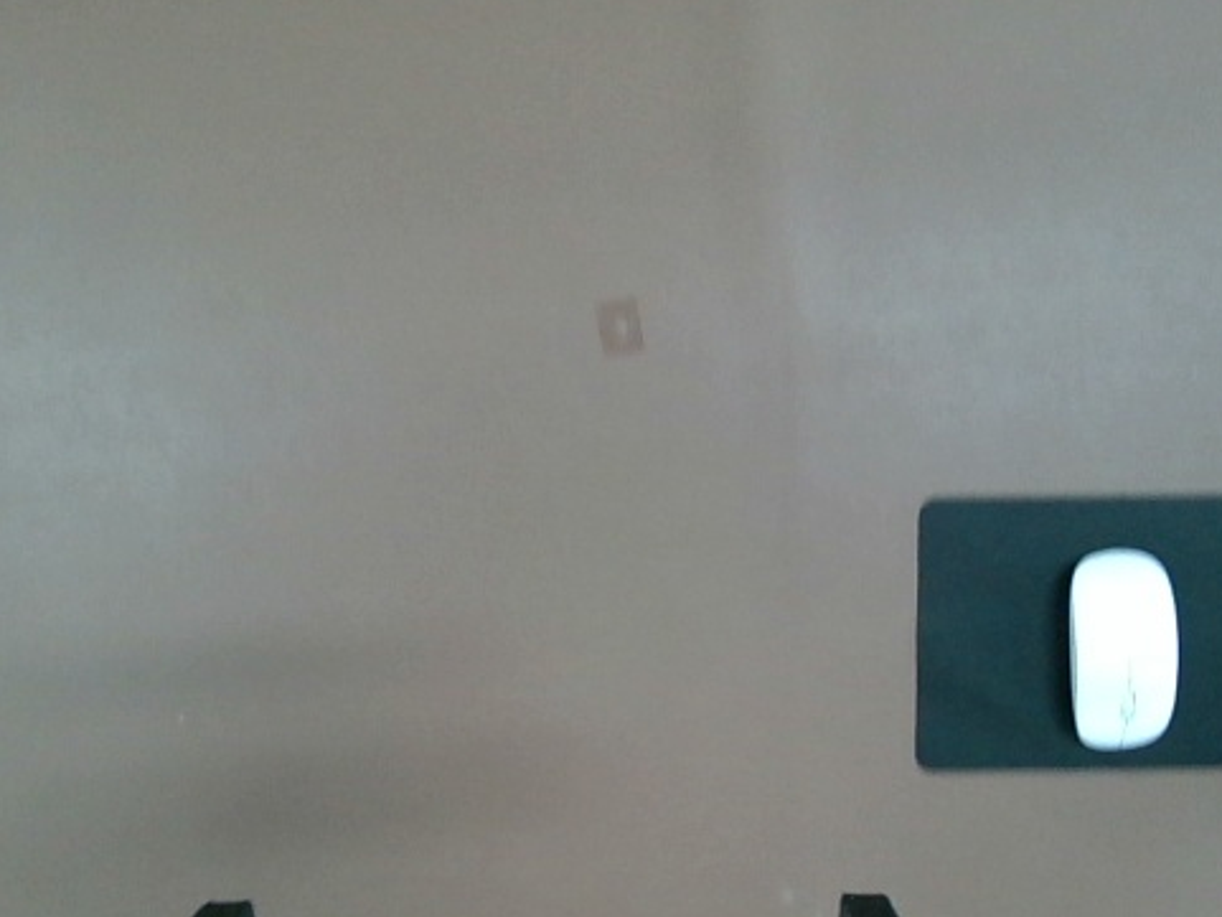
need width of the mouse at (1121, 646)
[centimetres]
approx. 6.2 cm

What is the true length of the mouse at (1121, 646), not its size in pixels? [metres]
approx. 0.118 m

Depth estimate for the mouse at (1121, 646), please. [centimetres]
approx. 56.2 cm

